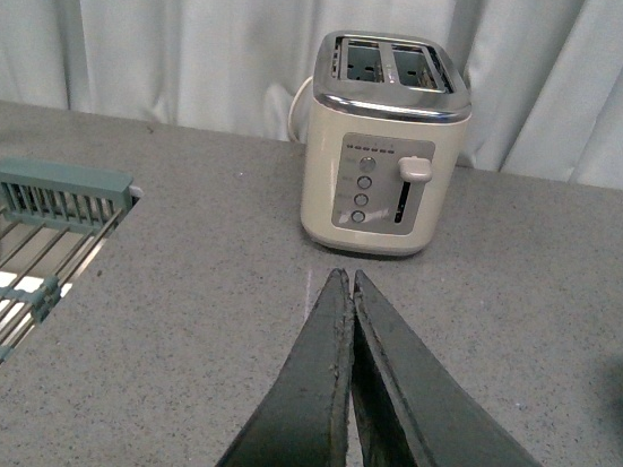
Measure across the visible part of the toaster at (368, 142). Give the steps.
True size ≈ 14.1 cm
Opposite edges: (308, 136), (457, 151)
Apparent size = √((457 - 308)² + (151 - 136)²) = 150 px
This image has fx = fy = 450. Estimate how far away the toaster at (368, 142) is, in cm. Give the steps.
Depth = focal length · true size / apparent size = 450 · 14.1 / 150 = 42.3 cm
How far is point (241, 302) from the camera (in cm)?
43.9
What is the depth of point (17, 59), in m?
0.715
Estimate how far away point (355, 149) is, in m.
0.415
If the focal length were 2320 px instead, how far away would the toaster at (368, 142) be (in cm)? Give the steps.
Depth = focal length · true size / apparent size = 2320 · 14.1 / 150 = 218.1 cm
